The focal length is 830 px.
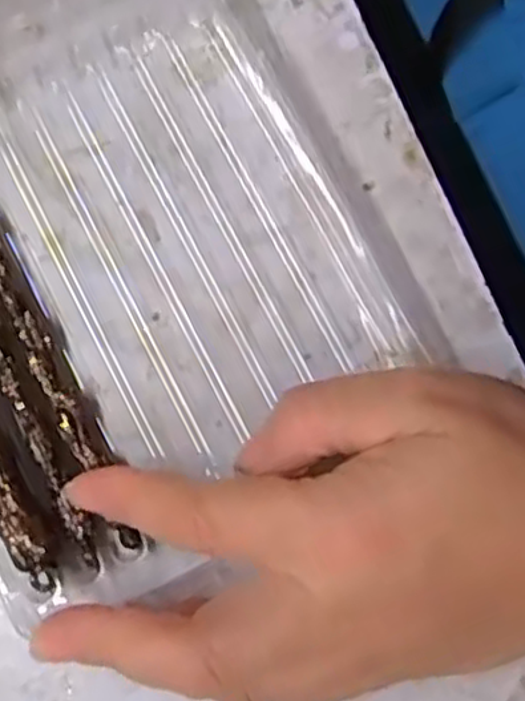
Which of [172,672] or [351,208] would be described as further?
[351,208]

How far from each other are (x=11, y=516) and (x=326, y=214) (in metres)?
0.14

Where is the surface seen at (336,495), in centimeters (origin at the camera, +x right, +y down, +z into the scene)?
(1.8, 3.5, 20.5)

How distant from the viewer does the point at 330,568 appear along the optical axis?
0.20m

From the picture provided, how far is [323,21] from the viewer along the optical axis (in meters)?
0.28

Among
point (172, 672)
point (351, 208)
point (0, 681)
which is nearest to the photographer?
point (172, 672)

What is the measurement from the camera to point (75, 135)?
273 millimetres

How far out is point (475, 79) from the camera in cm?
35.4

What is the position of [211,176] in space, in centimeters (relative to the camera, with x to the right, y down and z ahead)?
(-1.7, -5.8, 27.3)

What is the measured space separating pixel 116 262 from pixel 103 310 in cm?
1.6

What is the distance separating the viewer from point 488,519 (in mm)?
201

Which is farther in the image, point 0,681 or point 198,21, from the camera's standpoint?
point 198,21

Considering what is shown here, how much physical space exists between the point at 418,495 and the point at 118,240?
0.417 ft

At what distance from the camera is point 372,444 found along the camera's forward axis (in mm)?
211

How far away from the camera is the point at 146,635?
0.677 feet

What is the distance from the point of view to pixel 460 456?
202 mm

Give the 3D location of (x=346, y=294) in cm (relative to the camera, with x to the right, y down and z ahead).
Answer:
(2.7, -1.8, 26.6)

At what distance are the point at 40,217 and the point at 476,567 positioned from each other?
169mm

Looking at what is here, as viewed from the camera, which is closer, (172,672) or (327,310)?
(172,672)

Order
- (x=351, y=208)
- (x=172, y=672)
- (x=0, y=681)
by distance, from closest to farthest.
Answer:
1. (x=172, y=672)
2. (x=0, y=681)
3. (x=351, y=208)

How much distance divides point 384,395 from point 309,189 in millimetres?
88

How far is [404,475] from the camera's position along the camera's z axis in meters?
0.20

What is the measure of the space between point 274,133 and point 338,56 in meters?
0.04
